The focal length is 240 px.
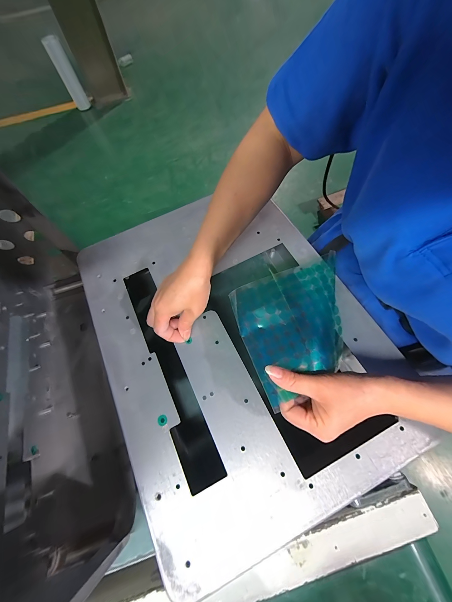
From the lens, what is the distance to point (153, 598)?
330mm

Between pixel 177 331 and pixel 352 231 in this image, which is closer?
pixel 352 231

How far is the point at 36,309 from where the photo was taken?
456 mm

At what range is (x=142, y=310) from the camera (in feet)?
1.671

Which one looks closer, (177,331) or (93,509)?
(177,331)

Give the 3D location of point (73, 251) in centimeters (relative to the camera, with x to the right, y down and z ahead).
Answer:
(-26.5, -8.8, 40.8)

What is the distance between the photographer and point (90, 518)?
0.377 meters

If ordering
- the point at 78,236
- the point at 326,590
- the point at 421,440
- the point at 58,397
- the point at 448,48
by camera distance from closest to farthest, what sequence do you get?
the point at 448,48, the point at 421,440, the point at 326,590, the point at 58,397, the point at 78,236

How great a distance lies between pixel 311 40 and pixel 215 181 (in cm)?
155.5

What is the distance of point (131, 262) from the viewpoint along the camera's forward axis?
38.4cm

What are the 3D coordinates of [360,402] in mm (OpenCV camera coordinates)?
(122, 91, 233)

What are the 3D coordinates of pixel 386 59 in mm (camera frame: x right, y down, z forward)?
(123, -186, 180)

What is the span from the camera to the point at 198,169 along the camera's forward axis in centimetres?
162.5

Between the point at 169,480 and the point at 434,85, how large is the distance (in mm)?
416

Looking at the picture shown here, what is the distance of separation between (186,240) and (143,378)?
0.737 ft

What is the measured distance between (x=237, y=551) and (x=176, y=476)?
0.289ft

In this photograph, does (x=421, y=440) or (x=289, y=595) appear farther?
(x=289, y=595)

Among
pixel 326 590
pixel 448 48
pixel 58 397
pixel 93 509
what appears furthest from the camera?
pixel 58 397

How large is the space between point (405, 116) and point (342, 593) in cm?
53.4

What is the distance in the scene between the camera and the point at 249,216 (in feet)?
1.005

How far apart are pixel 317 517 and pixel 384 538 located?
0.181 meters

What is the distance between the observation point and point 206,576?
0.247 metres

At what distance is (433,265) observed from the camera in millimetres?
199
